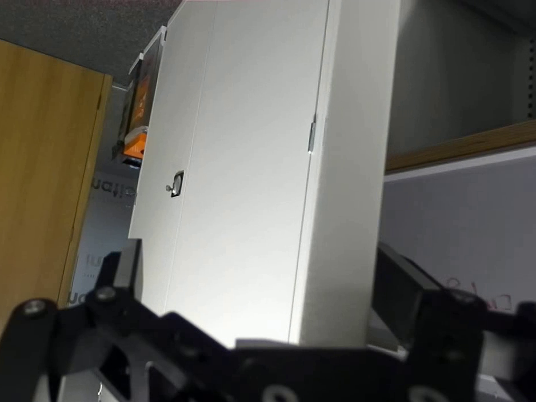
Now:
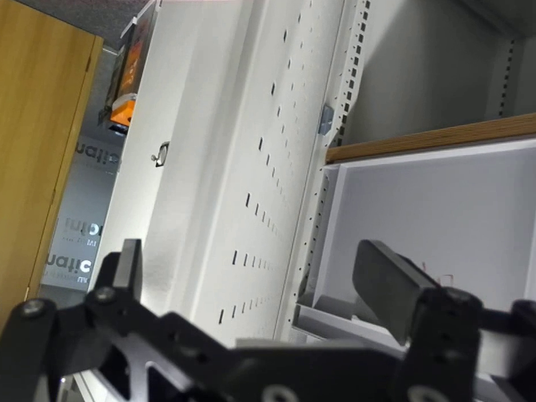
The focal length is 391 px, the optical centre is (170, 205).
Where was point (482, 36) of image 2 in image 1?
[497, 38]
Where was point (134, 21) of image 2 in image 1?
[140, 57]
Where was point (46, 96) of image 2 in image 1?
[60, 136]
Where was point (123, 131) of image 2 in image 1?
[137, 164]
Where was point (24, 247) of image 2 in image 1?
[45, 286]
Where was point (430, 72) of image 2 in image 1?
[448, 79]
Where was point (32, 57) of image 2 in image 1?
[45, 100]
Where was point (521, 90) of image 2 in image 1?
out of view
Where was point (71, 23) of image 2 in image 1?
[80, 64]
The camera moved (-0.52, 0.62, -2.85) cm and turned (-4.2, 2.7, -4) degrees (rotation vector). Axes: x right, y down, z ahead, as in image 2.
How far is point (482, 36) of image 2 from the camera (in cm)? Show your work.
Match in image 1: (497, 38)
Lens distortion: small
Corrected for the turn = (497, 38) rotated by (4.2, -2.7, 4) degrees = (488, 33)
Shift in x = 488 - 482 = 6 px, too small to triangulate
Depth ≈ 105.1 cm
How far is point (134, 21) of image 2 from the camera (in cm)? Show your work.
Match in image 1: (140, 57)
Lens distortion: small
Corrected for the turn = (140, 57) rotated by (4.2, -2.7, 4) degrees = (132, 20)
Shift in x = 132 - 134 = -2 px, too small to triangulate
Depth ≈ 254.9 cm
